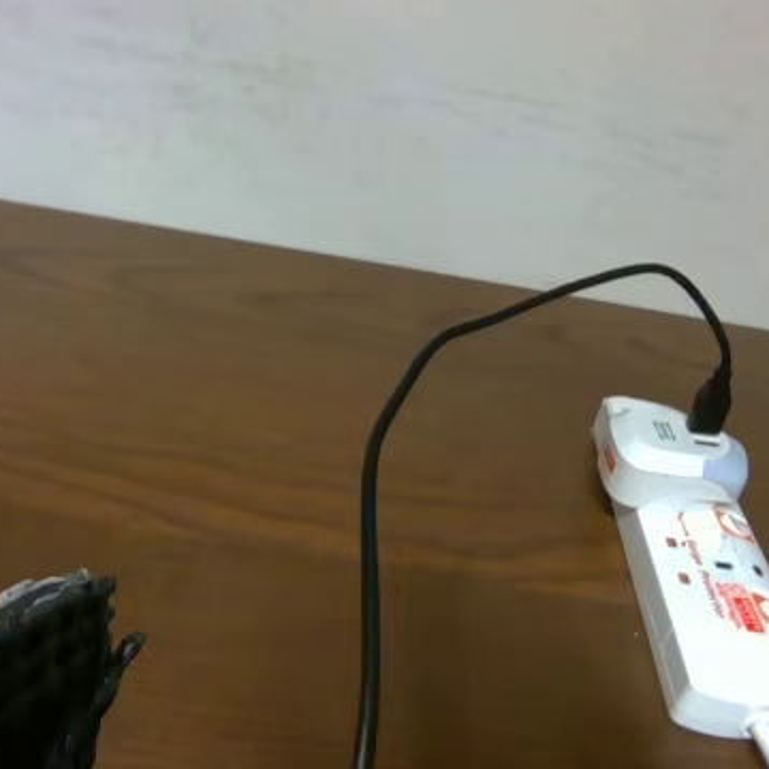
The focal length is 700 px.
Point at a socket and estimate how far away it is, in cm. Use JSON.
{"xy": [718, 609], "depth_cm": 29.4}
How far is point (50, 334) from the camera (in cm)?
43.9
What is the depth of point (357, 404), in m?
0.420
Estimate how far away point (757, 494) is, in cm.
41.8
